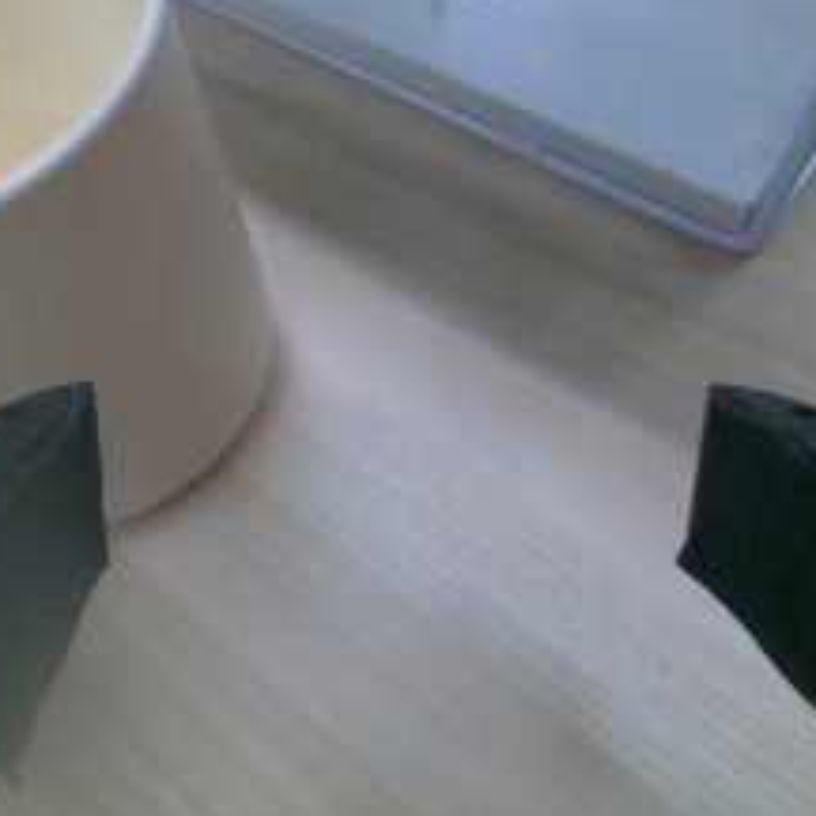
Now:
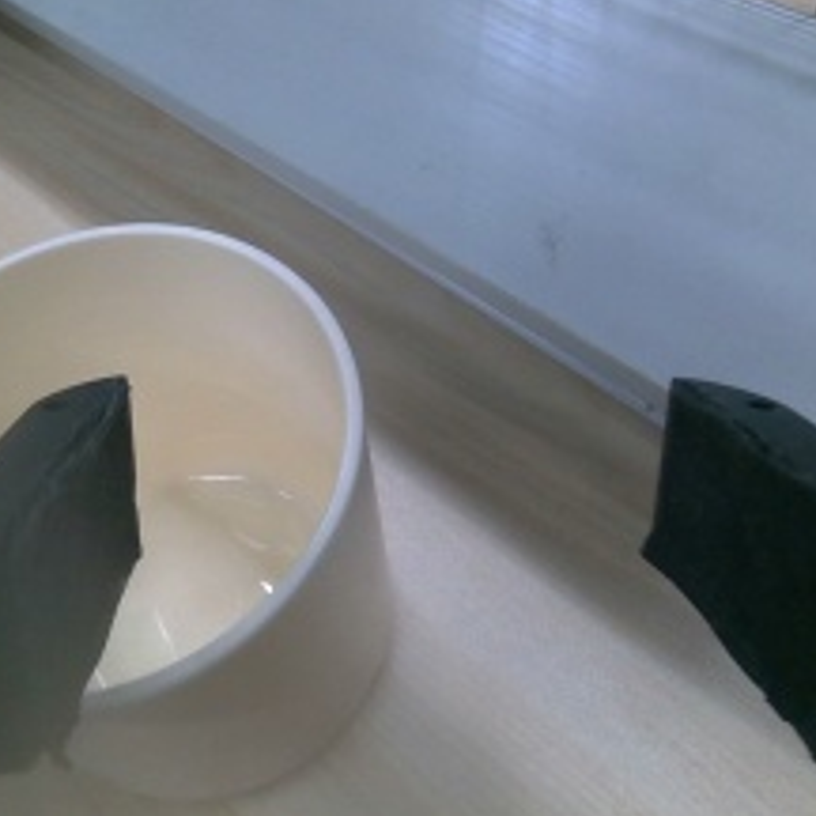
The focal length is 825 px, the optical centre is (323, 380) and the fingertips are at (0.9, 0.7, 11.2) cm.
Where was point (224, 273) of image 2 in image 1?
out of view
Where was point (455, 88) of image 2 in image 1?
out of view
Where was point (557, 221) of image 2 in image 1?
out of view
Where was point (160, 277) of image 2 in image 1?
out of view
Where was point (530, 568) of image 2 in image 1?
[420, 308]
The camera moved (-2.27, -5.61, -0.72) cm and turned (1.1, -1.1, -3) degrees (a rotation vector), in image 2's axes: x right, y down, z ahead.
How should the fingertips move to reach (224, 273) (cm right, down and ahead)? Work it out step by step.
Same point in image 1: out of view, so can't triangulate
Depth by eye ≈ 14.6 cm
Right of the camera = (x − centre x) × depth / focal length = (224 − 323) × 14.6 / 825 = -1.8 cm
Down from the camera = (y − centre y) × depth / focal length = (273 − 380) × 14.6 / 825 = -1.9 cm
From the fingertips = (right, down, depth) − fingertips = (-1.8, -1.9, 14.6) − (0.9, 0.7, 11.2) = (-2.7, -2.6, 3.4) cm
If I closed now, would that point be between the fingertips? no
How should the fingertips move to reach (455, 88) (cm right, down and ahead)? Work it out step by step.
Same point in image 1: out of view, so can't triangulate
Depth by eye ≈ 26.3 cm
Right of the camera = (x − centre x) × depth / focal length = (455 − 323) × 26.3 / 825 = 4.2 cm
Down from the camera = (y − centre y) × depth / focal length = (88 − 380) × 26.3 / 825 = -9.3 cm
From the fingertips = (right, down, depth) − fingertips = (4.2, -9.3, 26.3) − (0.9, 0.7, 11.2) = (3.3, -10.0, 15.1) cm
If I closed now, would that point be between the fingertips? no
